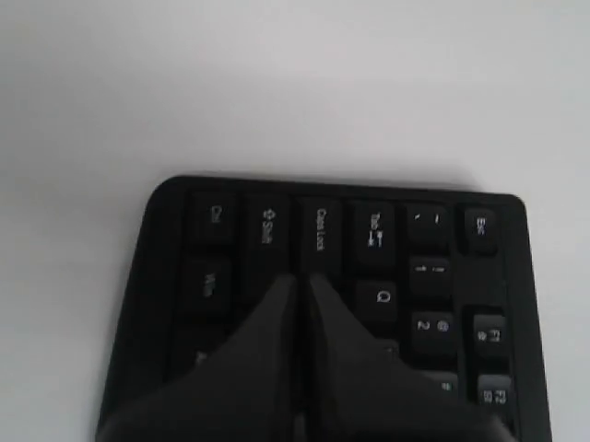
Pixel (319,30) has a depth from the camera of 20.8 centimeters.
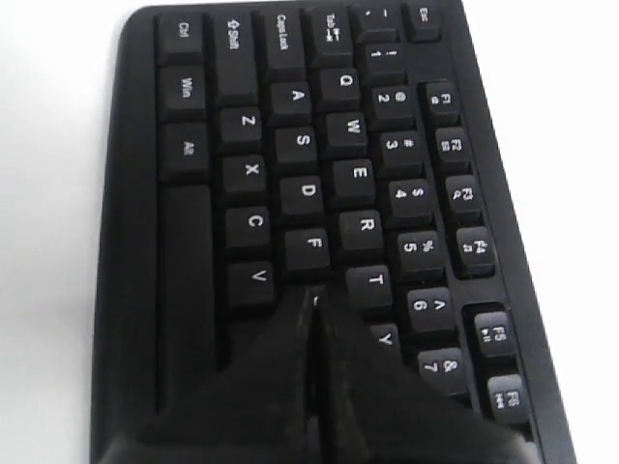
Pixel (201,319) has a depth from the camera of 14.9 centimeters.
